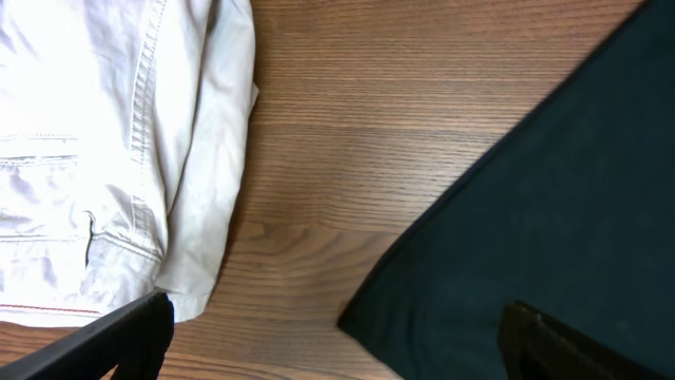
Q1. What's the z-distance of the spot at pixel (448,148) from the camera?
A. 430mm B. 288mm
A1. B

Q2. What's the z-distance of the spot at pixel (449,141) from the camera?
A. 506mm B. 888mm C. 288mm D. 1558mm
A2. C

Q3. What's the z-distance of the spot at pixel (206,79) from the camera?
A. 239mm B. 127mm
A3. A

Q4. What's the z-distance of the spot at pixel (178,246) from the camera?
A. 100mm B. 155mm C. 242mm
A4. C

Q5. What's the z-distance of the spot at pixel (372,157) from the camera?
A. 295mm B. 153mm
A5. A

Q6. What's the z-distance of the spot at pixel (505,45) from the camera?
A. 523mm B. 286mm
A6. B

